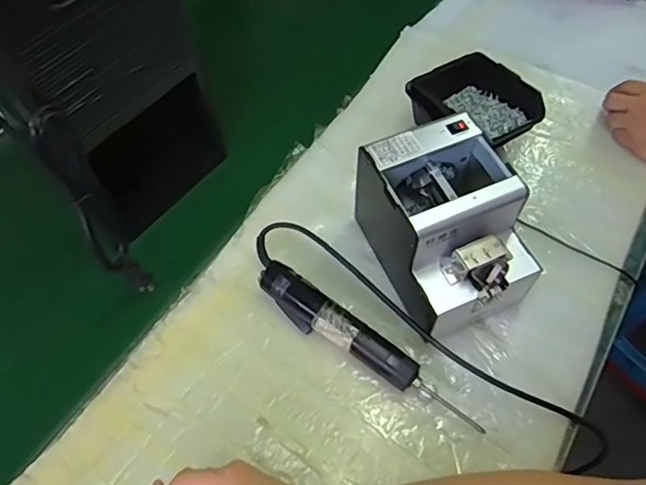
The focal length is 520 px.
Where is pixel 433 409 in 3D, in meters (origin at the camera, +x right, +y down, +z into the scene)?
(0.113, 0.170, 0.535)

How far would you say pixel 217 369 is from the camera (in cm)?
56.0

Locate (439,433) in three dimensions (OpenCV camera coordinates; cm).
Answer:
(11.6, 19.0, 52.1)

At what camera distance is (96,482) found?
507 millimetres

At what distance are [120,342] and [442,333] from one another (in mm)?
506

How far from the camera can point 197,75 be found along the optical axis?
61.3 cm

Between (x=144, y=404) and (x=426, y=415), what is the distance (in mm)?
290

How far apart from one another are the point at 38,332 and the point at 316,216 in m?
0.438

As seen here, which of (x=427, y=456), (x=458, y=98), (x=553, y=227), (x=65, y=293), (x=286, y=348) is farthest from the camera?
(x=65, y=293)

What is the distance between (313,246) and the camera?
1.964ft

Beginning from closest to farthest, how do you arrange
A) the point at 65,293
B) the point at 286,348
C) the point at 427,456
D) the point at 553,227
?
the point at 427,456
the point at 286,348
the point at 553,227
the point at 65,293

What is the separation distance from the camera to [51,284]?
0.784 m

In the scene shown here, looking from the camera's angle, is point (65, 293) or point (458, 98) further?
point (65, 293)

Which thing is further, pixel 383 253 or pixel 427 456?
pixel 383 253

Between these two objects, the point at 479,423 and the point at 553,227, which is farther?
the point at 553,227

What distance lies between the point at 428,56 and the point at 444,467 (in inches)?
23.64

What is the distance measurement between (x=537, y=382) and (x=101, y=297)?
25.11 inches

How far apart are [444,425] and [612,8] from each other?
0.762 meters

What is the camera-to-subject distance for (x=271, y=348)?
0.575 m

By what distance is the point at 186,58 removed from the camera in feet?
1.925

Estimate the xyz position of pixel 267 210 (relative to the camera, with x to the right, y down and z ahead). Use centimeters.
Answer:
(-7.0, -4.0, 66.0)

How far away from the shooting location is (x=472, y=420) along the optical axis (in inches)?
20.65

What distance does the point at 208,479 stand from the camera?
0.441 m
